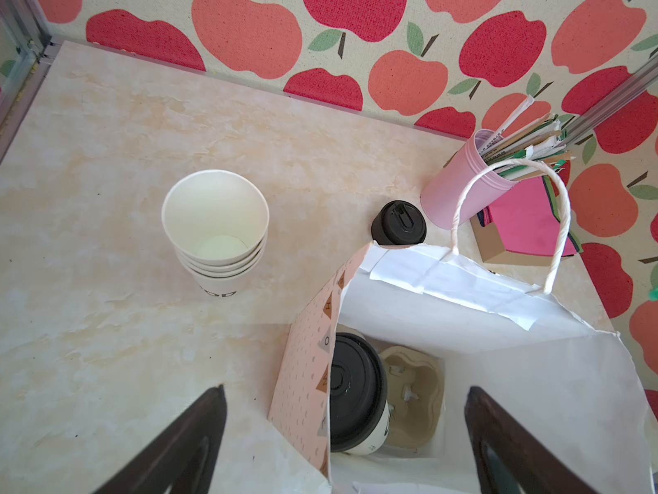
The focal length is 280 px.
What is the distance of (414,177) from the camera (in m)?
0.587

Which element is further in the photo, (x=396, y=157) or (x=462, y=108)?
(x=462, y=108)

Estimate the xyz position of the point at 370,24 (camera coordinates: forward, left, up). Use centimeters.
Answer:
(49.5, -7.7, 38.2)

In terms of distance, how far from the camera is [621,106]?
65.2 centimetres

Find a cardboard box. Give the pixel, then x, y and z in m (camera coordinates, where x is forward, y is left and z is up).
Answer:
(491, 248), at (0.521, -0.319, -0.002)

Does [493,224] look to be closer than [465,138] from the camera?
Yes

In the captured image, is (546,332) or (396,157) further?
(396,157)

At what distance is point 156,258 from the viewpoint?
1.228 feet

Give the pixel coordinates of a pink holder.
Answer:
(456, 188)

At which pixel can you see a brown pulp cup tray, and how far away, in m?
[415,394], 0.376 m

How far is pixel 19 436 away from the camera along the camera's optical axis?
28.0 cm

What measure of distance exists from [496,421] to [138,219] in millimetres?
443

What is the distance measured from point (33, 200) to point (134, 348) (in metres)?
0.217

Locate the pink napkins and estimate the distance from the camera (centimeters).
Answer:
[524, 223], 55.9 centimeters

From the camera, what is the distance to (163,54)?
524 millimetres

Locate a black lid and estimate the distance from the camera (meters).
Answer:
(355, 398), 0.212 meters

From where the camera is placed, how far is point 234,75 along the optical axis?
1.836 feet

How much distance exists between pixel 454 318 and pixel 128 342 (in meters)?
0.357

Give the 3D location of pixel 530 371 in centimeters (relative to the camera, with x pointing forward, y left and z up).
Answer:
(24.9, -19.0, -10.9)

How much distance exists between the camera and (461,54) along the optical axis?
0.552 metres

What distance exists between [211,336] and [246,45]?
48.1 centimetres

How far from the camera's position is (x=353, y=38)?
0.513 m
